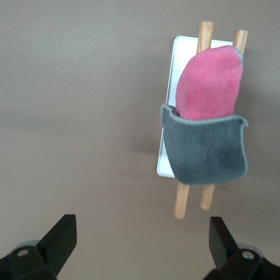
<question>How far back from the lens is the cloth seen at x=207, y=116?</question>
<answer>25.8 centimetres.</answer>
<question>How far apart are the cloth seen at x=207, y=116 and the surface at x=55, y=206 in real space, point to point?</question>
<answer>37.6 centimetres.</answer>
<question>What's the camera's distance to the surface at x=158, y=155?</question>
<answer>41.7 centimetres.</answer>
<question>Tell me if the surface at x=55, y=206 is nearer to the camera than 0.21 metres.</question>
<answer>No.</answer>
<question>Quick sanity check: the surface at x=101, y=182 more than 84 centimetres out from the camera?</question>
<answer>No.</answer>
